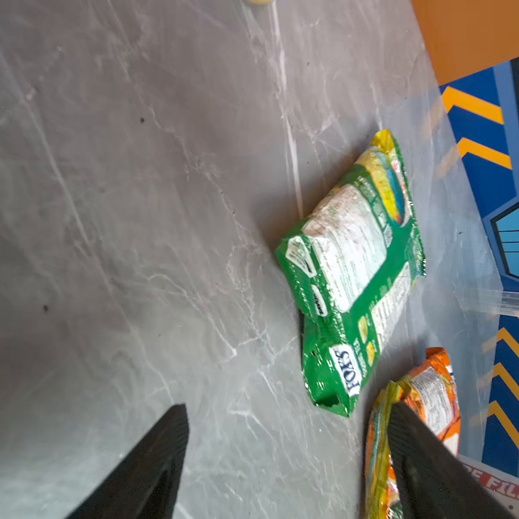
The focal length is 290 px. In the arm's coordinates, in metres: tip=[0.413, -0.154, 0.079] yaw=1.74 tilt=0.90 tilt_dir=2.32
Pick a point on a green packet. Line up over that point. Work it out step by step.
Green packet: at (350, 254)
Going straight down, the gripper lands at: (190, 368)
Error right in the image ≈ 0.084 m
Error up in the image ≈ 0.050 m
Image right, in the arm's axes = (cos(yaw), sin(yaw)) = (cos(1.74), sin(1.74)) = (-0.168, 0.986)
Image up, in the arm's axes = (-sin(yaw), cos(yaw)) = (-0.986, -0.168)
Move = error right * image right + error up * image up = 0.084 * (-0.168, 0.986) + 0.050 * (-0.986, -0.168) = (-0.063, 0.074) m
Target = tip + move = (0.413, -0.154) + (-0.063, 0.074) = (0.350, -0.080) m
Length of the move = sqrt((-0.063)^2 + 0.074^2) = 0.097 m
Lined up already (within 0.02 m)? 0.097 >= 0.02, so no
